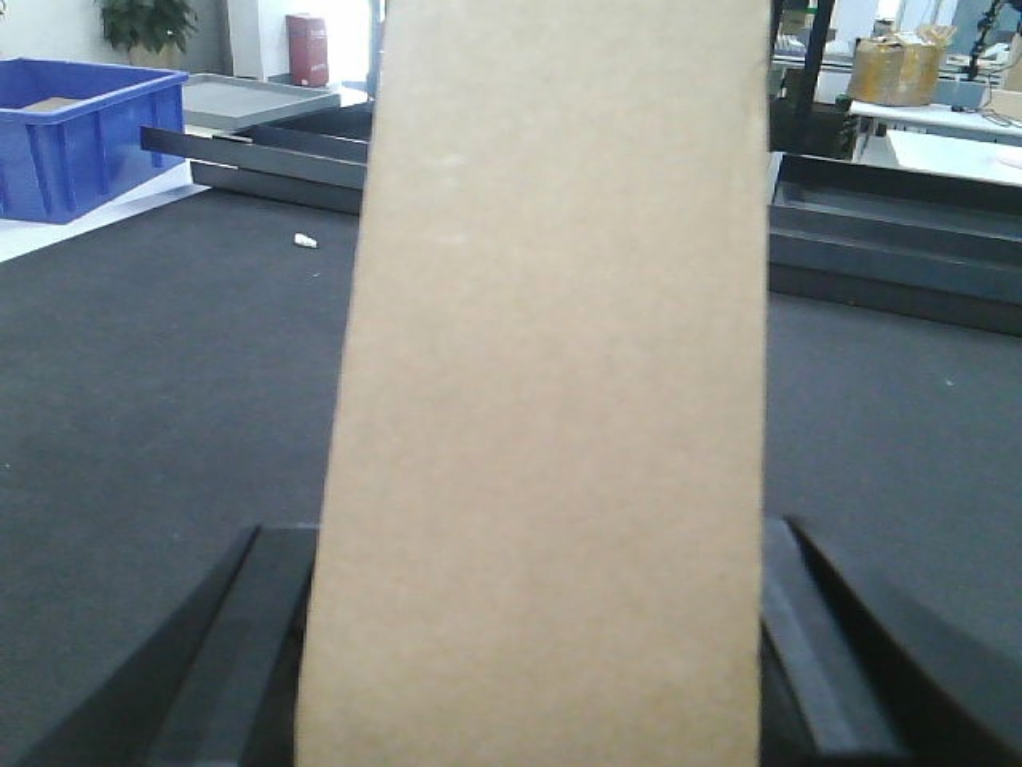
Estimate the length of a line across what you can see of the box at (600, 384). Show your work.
Actual size ≈ 4.6 cm
Opposite edges: (340, 380), (763, 387)
Size in the image = √((763 - 340)² + (387 - 380)²) = 423 px
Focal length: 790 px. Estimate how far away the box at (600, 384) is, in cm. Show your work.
Depth = focal length · actual size / size in the image = 790 · 4.6 / 423 = 8.6 cm
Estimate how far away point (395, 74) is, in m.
0.094
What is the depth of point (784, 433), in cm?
76.0
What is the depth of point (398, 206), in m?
0.090
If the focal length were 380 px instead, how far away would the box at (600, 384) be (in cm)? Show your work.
Depth = focal length · actual size / size in the image = 380 · 4.6 / 423 = 4.1 cm
